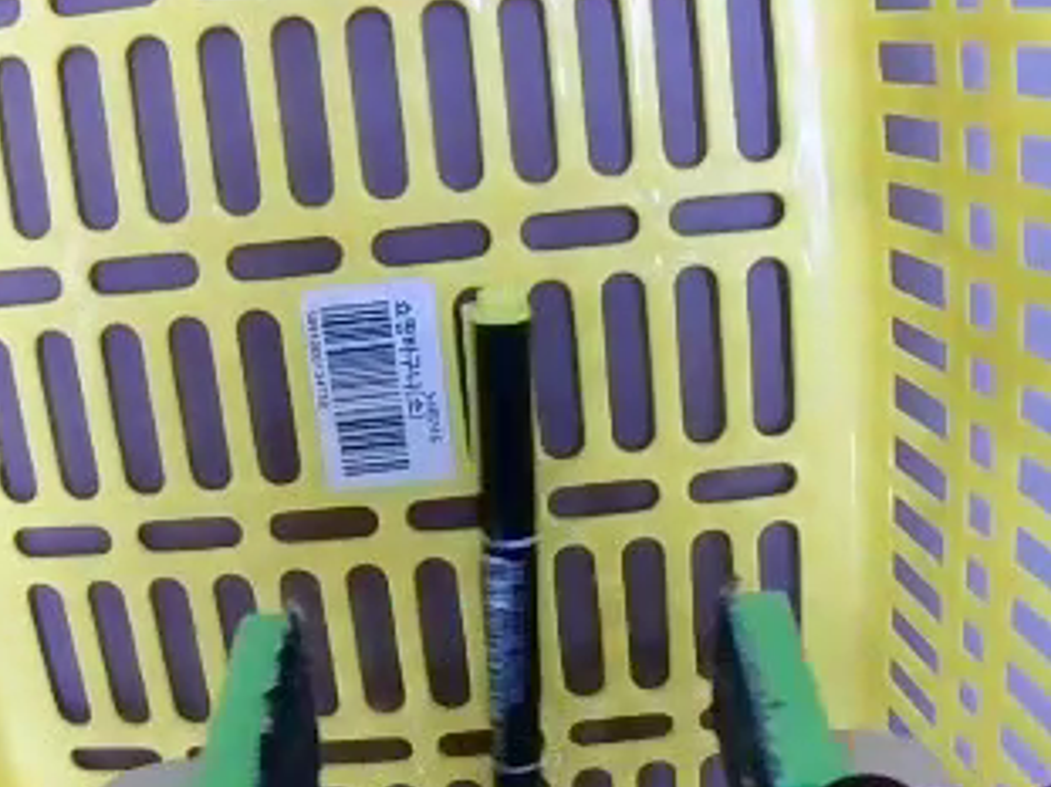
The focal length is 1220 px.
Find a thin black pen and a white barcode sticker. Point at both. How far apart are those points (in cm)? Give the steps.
Thin black pen: at (508, 555), depth ≈ 22.2 cm
White barcode sticker: at (380, 390), depth ≈ 22.9 cm
Difference in the image plane ≈ 3.9 cm
Depth difference = 22.9 - 22.2 = 0.7 cm
Total distance = √(difference in the image plane² + depth difference²) = √(3.9² + 0.7²) = 4.0 cm
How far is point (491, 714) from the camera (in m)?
0.24
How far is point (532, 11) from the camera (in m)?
0.22
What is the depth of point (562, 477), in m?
0.23
